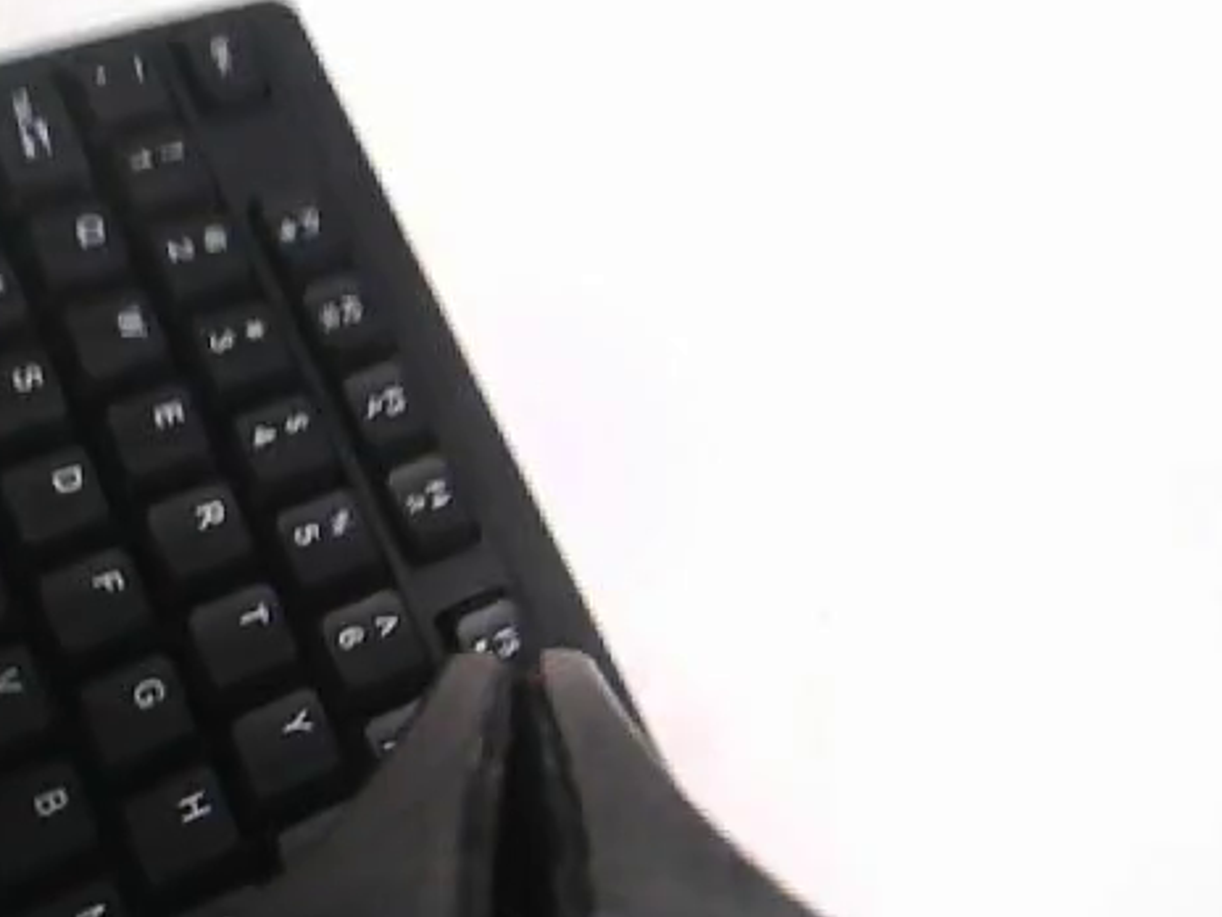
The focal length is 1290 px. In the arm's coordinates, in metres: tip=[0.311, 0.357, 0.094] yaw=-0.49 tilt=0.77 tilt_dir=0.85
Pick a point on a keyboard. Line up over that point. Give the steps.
Keyboard: pixel (90, 494)
Spot straight below the gripper: (346, 894)
Gap right in the image ≈ -0.049 m
Gap up in the image ≈ 0.059 m
Image right, in the arm's axes = (cos(yaw), sin(yaw)) = (cos(-0.49), sin(-0.49)) = (0.882, -0.471)
Image up, in the arm's axes = (-sin(yaw), cos(yaw)) = (0.471, 0.882)
Move = gap right * image right + gap up * image up = -0.049 * (0.882, -0.471) + 0.059 * (0.471, 0.882) = (-0.015, 0.075) m
New position = tip + move = (0.311, 0.357) + (-0.015, 0.075) = (0.296, 0.432) m
Length of the move = sqrt((-0.015)^2 + 0.075^2) = 0.076 m
Already lined up (within 0.02 m)? 0.076 >= 0.02, so no
